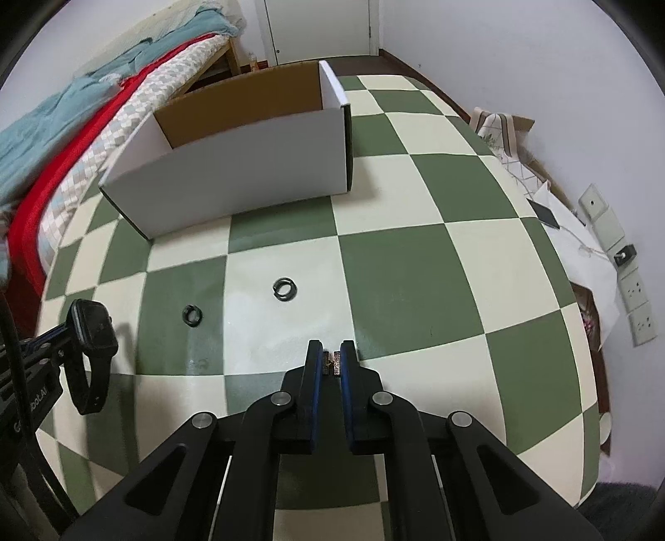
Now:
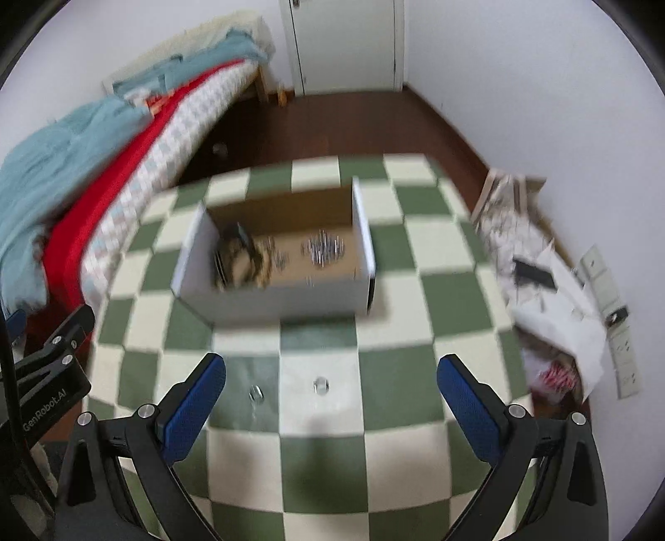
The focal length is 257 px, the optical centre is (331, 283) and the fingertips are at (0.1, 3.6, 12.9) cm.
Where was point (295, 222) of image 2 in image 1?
[256, 114]
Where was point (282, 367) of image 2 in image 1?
[229, 270]
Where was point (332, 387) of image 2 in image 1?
[301, 291]
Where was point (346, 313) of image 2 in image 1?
[318, 197]
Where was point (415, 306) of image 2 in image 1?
[412, 184]
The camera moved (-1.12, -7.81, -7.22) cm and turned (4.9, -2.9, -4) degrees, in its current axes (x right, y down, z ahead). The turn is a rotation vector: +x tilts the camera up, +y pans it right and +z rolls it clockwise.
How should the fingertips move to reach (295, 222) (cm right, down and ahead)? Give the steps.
Match in image 1: (256, 114)
Lens distortion: too large to triangulate
Depth: about 29.8 cm
Right of the camera = (x - centre x) * depth / focal length = (295 - 331) * 29.8 / 257 = -4.2 cm
Down from the camera = (y - centre y) * depth / focal length = (222 - 283) * 29.8 / 257 = -7.1 cm
From the fingertips = (right, down, depth) - fingertips = (-4.2, -7.1, 29.8) - (0.1, 3.6, 12.9) = (-4.3, -10.7, 16.9) cm
Would closing now pinch that exact spot? no
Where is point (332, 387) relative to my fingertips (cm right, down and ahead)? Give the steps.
Match in image 1: (301, 291)
Lens distortion: too large to triangulate
Depth: about 22.1 cm
Right of the camera: about 0.1 cm
Down from the camera: about 9.5 cm
From the fingertips = (right, down, depth) - fingertips = (0.1, 9.5, 22.1) - (0.1, 3.6, 12.9) = (0.0, 5.9, 9.2) cm
Would closing now pinch that exact spot? no
